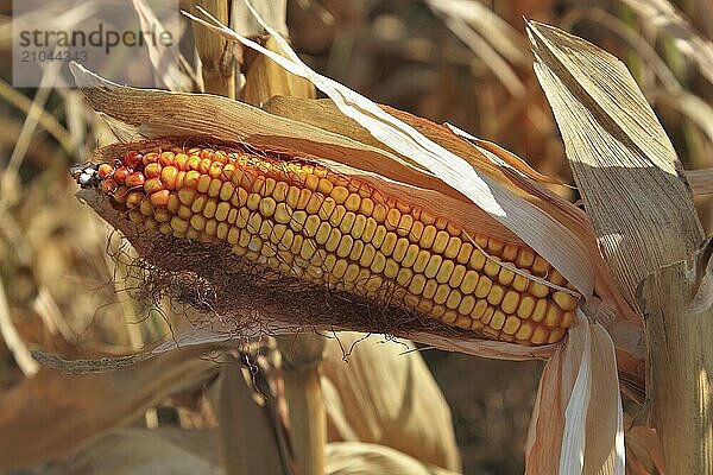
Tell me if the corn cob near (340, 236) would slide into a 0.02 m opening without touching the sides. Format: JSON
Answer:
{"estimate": false}
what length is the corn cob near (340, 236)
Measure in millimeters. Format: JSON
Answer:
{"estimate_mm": 179}
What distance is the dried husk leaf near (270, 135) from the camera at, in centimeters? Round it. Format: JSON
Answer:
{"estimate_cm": 52}
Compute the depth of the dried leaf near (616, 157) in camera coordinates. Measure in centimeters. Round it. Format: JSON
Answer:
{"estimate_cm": 52}
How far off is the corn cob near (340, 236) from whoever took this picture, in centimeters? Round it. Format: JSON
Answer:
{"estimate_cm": 51}
